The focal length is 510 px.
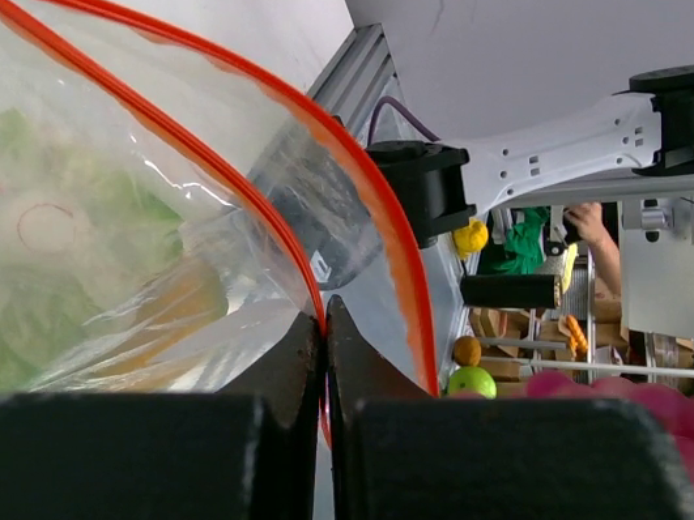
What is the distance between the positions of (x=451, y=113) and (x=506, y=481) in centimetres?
77.4

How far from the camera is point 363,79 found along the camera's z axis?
2.078 ft

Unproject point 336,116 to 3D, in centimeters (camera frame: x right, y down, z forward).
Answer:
(-1.2, -15.4, 54.4)

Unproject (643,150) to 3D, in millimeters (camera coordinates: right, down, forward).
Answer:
(257, -95, 445)

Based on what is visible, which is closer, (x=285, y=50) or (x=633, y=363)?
(x=285, y=50)

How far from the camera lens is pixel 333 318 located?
125 millimetres

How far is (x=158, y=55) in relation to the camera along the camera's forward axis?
35.9cm

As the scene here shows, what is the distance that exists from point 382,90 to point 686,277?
695mm

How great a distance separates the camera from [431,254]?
2.759 ft

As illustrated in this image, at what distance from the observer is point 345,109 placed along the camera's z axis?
1.920 ft

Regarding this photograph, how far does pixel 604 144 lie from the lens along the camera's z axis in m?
0.44

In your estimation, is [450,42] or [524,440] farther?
[450,42]

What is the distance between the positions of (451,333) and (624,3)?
0.56 m

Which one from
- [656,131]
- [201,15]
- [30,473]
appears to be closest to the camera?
[30,473]

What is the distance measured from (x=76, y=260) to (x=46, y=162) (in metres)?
0.06

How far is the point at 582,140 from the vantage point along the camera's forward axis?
0.44 m

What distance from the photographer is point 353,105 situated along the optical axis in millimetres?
604

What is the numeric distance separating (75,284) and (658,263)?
1.02 meters

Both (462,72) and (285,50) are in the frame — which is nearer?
(285,50)

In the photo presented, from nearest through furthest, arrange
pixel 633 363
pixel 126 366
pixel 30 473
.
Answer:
pixel 30 473
pixel 126 366
pixel 633 363

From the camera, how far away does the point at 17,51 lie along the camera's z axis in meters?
0.27

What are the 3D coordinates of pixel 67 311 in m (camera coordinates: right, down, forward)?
(-0.159, 0.029, 0.283)
